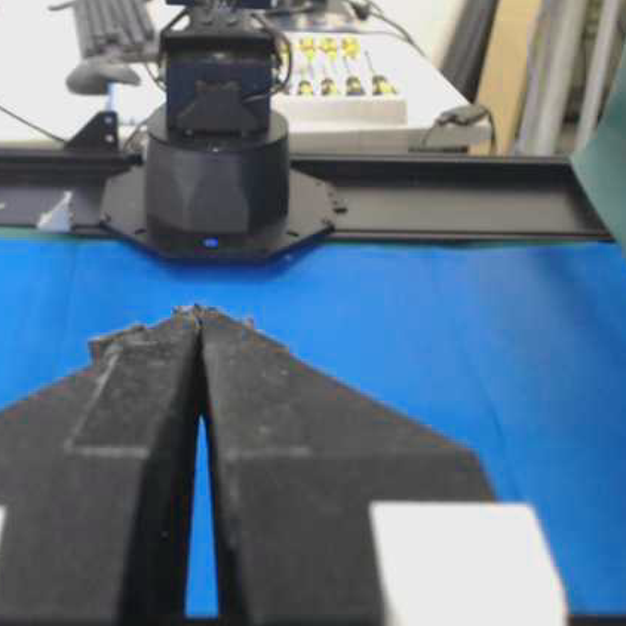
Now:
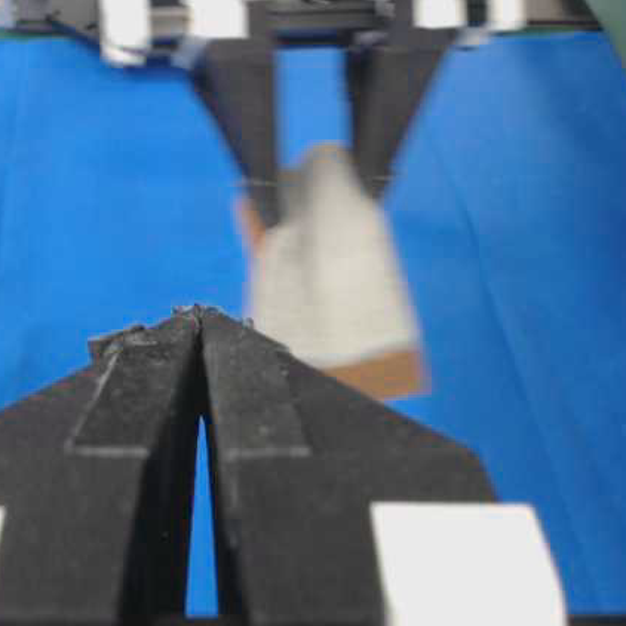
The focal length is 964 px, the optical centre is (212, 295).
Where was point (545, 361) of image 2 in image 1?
[571, 549]
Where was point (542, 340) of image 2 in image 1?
[568, 529]
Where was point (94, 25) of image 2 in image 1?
[143, 229]
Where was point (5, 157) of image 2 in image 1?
[56, 347]
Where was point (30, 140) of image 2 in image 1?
[80, 331]
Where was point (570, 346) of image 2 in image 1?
[596, 535]
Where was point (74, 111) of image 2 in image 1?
[122, 306]
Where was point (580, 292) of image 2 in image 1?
[604, 484]
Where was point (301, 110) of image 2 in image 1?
[333, 309]
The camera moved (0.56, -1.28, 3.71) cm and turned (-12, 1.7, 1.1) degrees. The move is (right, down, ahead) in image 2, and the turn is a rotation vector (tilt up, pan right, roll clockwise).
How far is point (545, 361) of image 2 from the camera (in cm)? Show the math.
In image 1: (571, 549)
Lens distortion: small
With the camera's turn undone = (571, 549) rotated by (12, -1.7, -1.1) degrees = (531, 334)
Shift in y = 334 - 361 = -27 px
Pixels from centre = 334 - 295 = 39 px
Depth = (focal length · move down - pixels from centre · move ahead) / shift = (964 · (-1.28) - 39 · 3.71) / (-27) = (-1233.92 - 144.69) / (-27) = -1378.61 / (-27) = 51.1 cm
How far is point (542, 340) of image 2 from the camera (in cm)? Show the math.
In image 1: (568, 529)
Lens distortion: small
With the camera's turn undone = (568, 529) rotated by (12, -1.7, -1.1) degrees = (529, 315)
Shift in y = 315 - 340 = -25 px
Pixels from centre = 315 - 295 = 20 px
Depth = (focal length · move down - pixels from centre · move ahead) / shift = (964 · (-1.28) - 20 · 3.71) / (-25) = (-1233.92 - 74.2) / (-25) = -1308.12 / (-25) = 52.3 cm
